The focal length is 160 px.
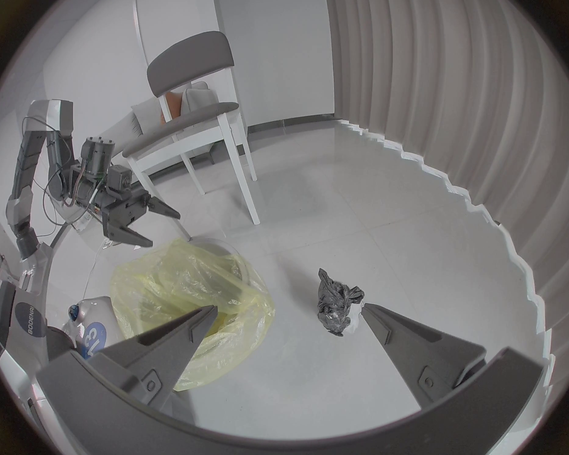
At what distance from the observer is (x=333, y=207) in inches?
25.37

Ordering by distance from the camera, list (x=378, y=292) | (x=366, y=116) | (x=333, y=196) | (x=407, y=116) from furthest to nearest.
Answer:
1. (x=366, y=116)
2. (x=407, y=116)
3. (x=333, y=196)
4. (x=378, y=292)

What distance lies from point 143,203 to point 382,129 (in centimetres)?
164.4

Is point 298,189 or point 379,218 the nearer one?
point 379,218

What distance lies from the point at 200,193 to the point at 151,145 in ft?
1.832

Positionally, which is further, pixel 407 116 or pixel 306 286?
pixel 407 116

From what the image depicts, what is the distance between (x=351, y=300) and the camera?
269mm

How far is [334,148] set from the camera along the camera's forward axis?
1.092 meters

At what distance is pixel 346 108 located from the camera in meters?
1.468

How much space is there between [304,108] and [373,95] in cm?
87.8

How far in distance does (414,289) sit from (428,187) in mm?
637

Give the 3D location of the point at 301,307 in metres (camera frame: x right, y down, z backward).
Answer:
(0.045, 0.218, -0.401)

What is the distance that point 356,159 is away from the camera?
3.045 ft

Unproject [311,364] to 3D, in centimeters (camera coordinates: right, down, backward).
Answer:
(6.3, 32.6, -29.9)

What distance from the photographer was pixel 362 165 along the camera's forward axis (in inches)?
34.24

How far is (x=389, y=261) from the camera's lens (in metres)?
0.443

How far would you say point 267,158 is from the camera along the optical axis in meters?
1.097

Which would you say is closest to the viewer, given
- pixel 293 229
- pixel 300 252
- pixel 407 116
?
pixel 300 252

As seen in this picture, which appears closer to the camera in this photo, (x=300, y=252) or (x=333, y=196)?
(x=300, y=252)

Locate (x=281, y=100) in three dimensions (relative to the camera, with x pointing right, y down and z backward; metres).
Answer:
(-0.040, -1.464, -1.519)

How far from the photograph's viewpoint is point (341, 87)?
4.508 ft

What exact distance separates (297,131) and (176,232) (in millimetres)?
1500

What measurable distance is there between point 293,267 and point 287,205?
0.304 metres
